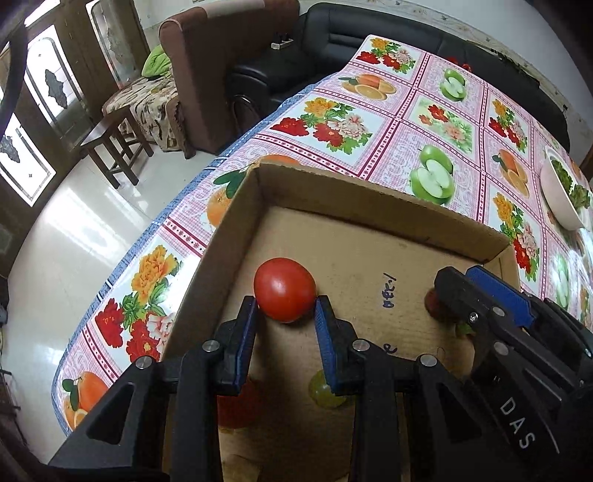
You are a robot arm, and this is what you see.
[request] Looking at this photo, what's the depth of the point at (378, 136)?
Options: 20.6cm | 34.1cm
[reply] 20.6cm
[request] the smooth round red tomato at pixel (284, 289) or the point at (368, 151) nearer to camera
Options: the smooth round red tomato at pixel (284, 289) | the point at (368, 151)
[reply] the smooth round red tomato at pixel (284, 289)
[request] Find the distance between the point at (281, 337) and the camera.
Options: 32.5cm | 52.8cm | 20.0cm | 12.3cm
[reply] 12.3cm
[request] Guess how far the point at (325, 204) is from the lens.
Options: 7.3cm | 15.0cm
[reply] 15.0cm
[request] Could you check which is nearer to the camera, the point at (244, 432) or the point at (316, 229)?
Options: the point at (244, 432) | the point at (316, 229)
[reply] the point at (244, 432)
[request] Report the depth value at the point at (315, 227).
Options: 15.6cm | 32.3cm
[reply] 15.6cm
